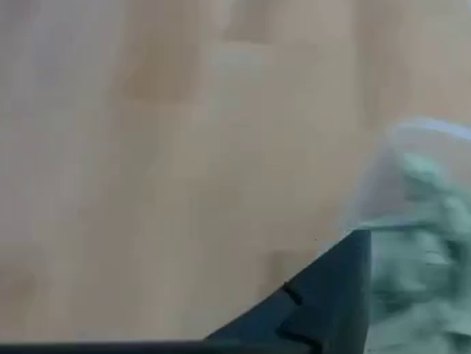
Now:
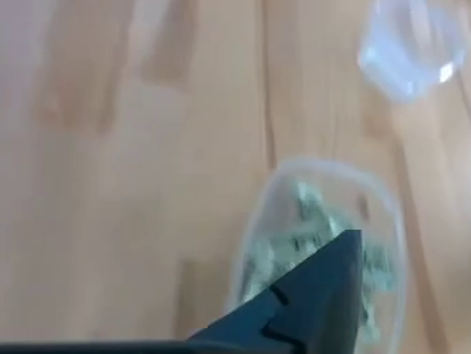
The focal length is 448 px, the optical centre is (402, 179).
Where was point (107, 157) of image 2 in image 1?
[188, 132]
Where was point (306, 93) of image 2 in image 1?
[414, 46]
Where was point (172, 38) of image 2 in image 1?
out of view
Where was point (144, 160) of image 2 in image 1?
[228, 133]
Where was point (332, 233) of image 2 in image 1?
[455, 218]
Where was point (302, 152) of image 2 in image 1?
[412, 117]
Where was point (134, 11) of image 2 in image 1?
out of view
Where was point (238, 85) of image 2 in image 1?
[333, 41]
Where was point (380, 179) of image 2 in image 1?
out of view
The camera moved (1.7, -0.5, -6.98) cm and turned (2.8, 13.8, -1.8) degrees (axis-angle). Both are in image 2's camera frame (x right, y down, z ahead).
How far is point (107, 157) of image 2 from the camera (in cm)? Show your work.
Match in image 1: (188, 132)
Lens distortion: small
Corrected for the turn = (188, 132) rotated by (-2.8, -13.8, 1.8) degrees = (38, 139)
Parallax in x = 38 − 107 = -69 px
Pixels from centre = 38 − 402 = -364 px
Depth = (focal length × move right − pixels from centre × move ahead) ÷ parallax = (448 × 1.7 − (-364) × (-6.98)) ÷ (-69) = (761.6 − 2540.72) ÷ (-69) = -1779.12 ÷ (-69) = 25.8 cm
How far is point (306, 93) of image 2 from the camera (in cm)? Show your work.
Match in image 1: (414, 46)
Lens distortion: small
Corrected for the turn = (414, 46) rotated by (-2.8, -13.8, 1.8) degrees = (309, 66)
Parallax in y = 66 − 93 = -27 px
Pixels from centre = 66 − 179 = -113 px
Depth = (focal length × move down − pixels from centre × move ahead) ÷ parallax = (448 × (-0.5) − (-113) × (-6.98)) ÷ (-27) = (-224 − 788.74) ÷ (-27) = -1012.74 ÷ (-27) = 37.5 cm
